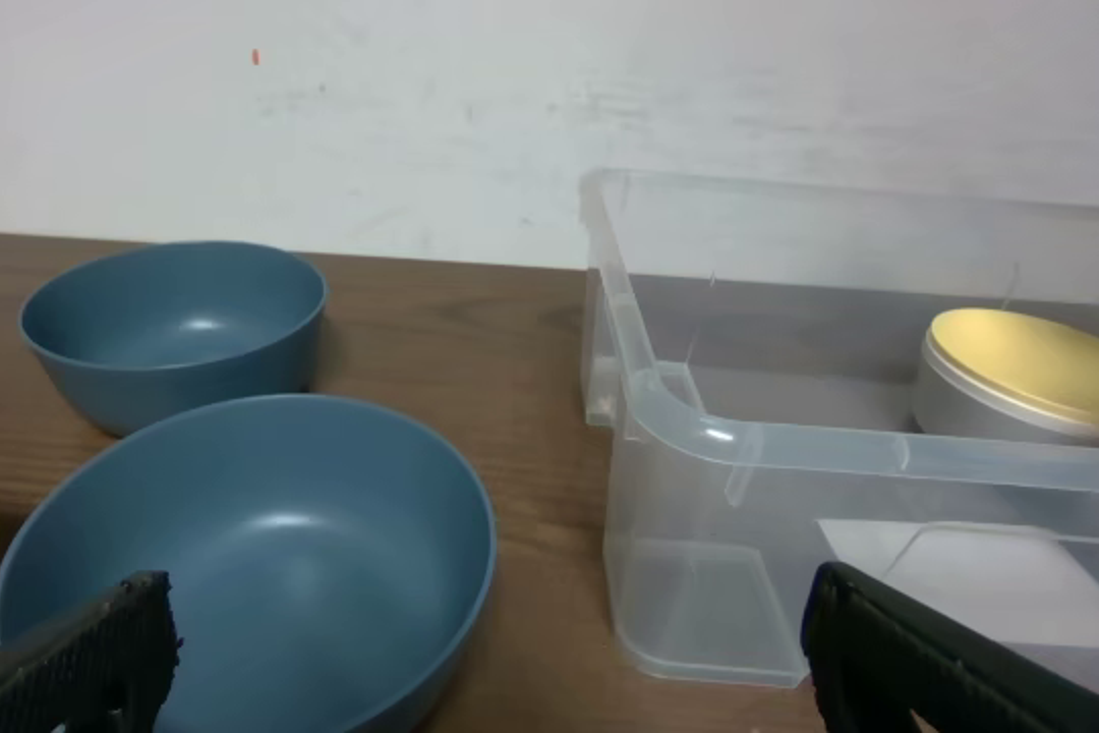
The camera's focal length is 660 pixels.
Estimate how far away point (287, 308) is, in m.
0.45
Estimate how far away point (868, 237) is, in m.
0.41
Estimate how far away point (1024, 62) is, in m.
0.51
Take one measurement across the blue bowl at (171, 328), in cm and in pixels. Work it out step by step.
True span ≈ 15.8 cm
Edges: (42, 364), (326, 291)
Span in the image = √((326 − 42)² + (364 − 291)²) = 293 px
